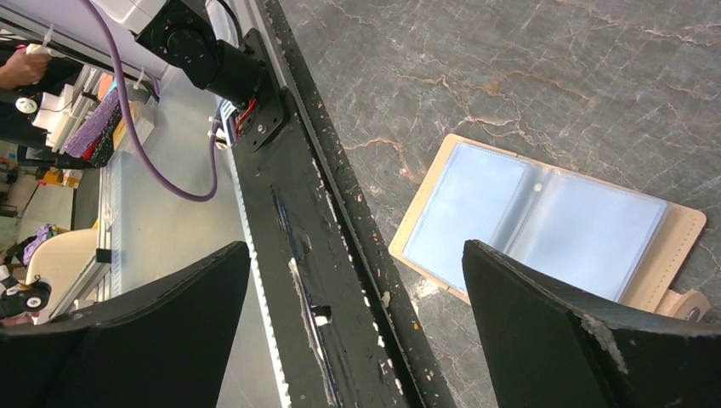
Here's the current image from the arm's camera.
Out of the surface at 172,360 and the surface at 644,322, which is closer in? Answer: the surface at 644,322
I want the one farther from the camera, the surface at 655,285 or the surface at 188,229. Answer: the surface at 188,229
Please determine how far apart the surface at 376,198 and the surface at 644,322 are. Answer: 25.6 cm
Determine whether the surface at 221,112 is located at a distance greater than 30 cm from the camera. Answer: yes
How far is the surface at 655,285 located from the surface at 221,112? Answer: 52.5 cm
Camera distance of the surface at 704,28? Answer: 19.9 cm
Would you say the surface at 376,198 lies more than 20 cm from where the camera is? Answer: yes
